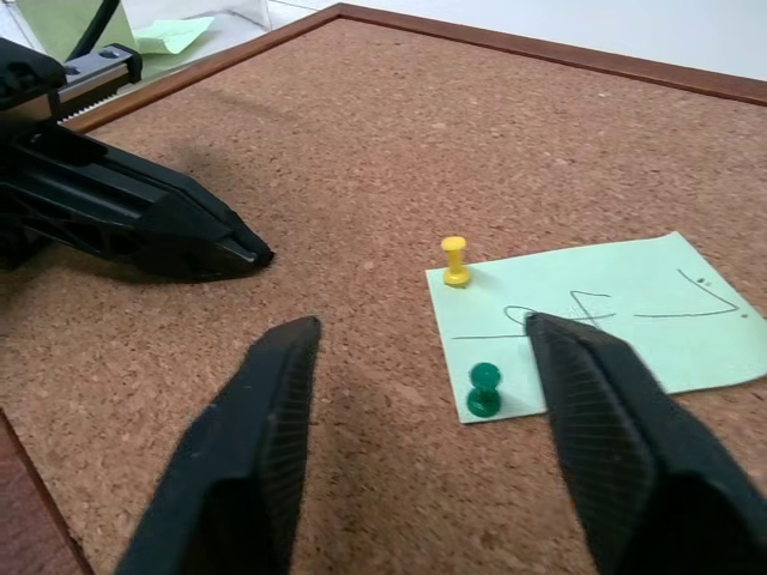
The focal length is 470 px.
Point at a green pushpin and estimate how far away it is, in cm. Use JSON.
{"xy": [483, 391], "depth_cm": 10.1}
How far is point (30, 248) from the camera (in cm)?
16.5
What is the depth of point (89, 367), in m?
0.129
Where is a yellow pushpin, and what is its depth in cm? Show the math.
Position in the image: (454, 260)
Endpoints: (454, 236), (457, 287)
Apparent size = sqrt((457 - 454)^2 + (287 - 236)^2) = 51 px
Actual size: about 1.5 cm
Depth = focal length * actual size / apparent size = 470 * 1.5 / 51 = 13.8 cm
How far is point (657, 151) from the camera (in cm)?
17.2
